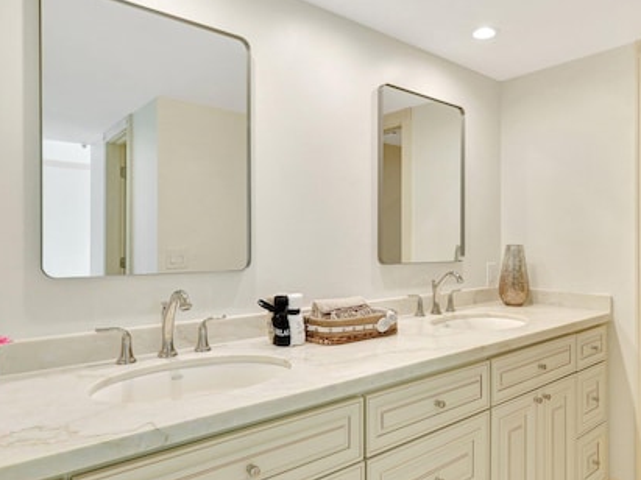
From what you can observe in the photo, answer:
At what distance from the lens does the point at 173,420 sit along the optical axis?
3.23ft

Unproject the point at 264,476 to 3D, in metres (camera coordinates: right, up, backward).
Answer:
(-0.12, -0.53, -1.09)

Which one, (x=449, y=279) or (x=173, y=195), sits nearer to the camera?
(x=173, y=195)

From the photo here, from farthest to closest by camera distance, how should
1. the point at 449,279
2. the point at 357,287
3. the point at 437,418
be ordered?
the point at 449,279 > the point at 357,287 > the point at 437,418

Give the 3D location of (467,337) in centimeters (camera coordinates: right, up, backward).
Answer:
(53, -35, -167)

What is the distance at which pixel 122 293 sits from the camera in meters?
1.53

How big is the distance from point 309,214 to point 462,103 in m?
1.17

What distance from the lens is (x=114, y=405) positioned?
3.57ft

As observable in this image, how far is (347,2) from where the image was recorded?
1913 mm

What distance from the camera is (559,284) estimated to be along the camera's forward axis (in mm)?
2394

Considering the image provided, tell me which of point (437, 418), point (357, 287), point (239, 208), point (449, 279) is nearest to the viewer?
point (437, 418)

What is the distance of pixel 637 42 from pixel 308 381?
7.09 feet

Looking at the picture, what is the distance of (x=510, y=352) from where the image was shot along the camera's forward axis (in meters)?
1.67

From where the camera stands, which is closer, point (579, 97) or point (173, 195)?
point (173, 195)

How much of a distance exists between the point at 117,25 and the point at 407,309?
1.53 m

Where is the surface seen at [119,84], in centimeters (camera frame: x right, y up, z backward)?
(-59, 46, -156)

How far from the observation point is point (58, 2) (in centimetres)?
145

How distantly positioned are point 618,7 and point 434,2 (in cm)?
74

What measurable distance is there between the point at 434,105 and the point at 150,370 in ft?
5.72

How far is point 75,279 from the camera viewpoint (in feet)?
4.79

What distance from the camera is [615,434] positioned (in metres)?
2.15

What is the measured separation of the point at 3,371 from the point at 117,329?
0.27m

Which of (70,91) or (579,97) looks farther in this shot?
(579,97)
